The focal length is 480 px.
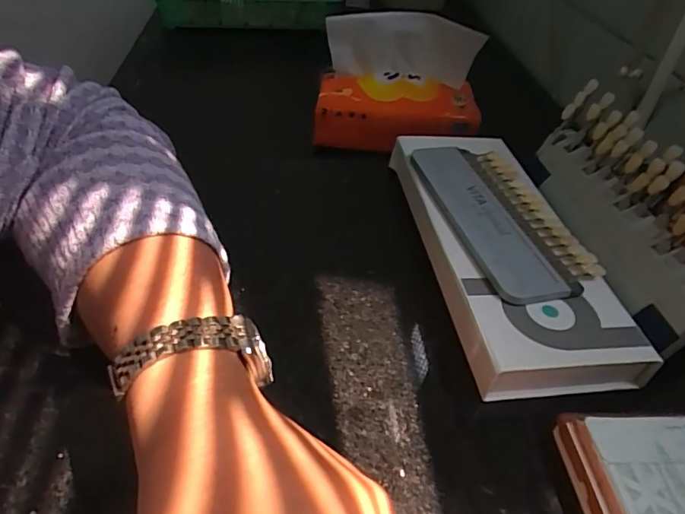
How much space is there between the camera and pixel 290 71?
83.7 cm

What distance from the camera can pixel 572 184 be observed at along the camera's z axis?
1.081 ft

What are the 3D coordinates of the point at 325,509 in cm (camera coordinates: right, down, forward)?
(-0.5, 6.9, 13.2)

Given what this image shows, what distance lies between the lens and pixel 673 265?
0.843 ft

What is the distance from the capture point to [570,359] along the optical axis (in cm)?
23.3

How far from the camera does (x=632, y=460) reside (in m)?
0.203

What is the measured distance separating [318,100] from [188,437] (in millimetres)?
414

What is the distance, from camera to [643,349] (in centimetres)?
23.9

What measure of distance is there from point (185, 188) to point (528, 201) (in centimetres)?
21.5

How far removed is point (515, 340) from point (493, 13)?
1.077 m

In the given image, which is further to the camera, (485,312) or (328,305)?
(328,305)

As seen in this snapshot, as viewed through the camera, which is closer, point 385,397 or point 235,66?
point 385,397

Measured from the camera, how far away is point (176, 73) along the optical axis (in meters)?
0.869

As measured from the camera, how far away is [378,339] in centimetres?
26.6

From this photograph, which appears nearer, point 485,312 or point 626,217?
point 485,312

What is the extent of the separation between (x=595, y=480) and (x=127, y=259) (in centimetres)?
21.9

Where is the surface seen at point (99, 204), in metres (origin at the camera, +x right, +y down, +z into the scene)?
(-0.112, -0.024, 0.222)

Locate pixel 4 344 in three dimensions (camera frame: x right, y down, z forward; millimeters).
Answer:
(-170, 44, 242)

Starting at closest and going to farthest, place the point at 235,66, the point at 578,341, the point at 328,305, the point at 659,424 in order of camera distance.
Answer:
the point at 659,424
the point at 578,341
the point at 328,305
the point at 235,66

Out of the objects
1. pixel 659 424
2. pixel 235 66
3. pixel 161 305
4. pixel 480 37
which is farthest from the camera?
pixel 235 66

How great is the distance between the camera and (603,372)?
9.62 inches

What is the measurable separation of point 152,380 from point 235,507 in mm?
58

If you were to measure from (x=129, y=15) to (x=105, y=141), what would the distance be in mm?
733
